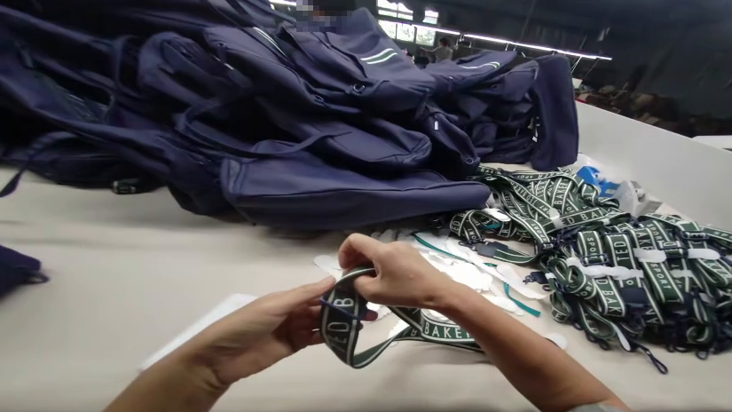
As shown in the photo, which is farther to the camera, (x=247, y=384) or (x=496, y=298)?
(x=496, y=298)

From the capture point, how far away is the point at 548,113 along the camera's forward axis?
957 mm

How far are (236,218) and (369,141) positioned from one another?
384 mm

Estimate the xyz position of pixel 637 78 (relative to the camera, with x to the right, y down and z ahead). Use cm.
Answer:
(660.0, -425.7, 580.6)

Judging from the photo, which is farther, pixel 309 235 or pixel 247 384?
pixel 309 235

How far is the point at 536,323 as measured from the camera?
1.336 feet

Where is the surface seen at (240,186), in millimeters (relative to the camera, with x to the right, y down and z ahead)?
(-193, -37, 537)

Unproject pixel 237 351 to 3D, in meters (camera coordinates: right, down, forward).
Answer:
(-0.097, 0.151, 0.237)

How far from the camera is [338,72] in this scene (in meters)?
0.701

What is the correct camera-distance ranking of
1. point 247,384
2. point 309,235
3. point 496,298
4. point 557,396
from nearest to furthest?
point 557,396
point 247,384
point 496,298
point 309,235

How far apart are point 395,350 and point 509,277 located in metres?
0.282

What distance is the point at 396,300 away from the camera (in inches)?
9.87

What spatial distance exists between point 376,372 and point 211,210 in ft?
1.892

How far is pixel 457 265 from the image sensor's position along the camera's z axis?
0.543 m

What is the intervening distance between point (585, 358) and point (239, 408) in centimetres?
50.5

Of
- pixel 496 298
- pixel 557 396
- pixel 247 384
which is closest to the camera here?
pixel 557 396

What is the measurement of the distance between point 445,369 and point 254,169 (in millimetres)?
537

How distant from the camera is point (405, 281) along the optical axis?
250 millimetres

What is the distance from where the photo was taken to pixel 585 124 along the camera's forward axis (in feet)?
3.726

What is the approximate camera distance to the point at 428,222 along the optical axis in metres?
0.681

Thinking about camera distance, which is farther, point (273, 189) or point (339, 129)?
point (339, 129)

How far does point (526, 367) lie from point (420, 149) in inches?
25.49

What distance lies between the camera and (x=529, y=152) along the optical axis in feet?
3.507
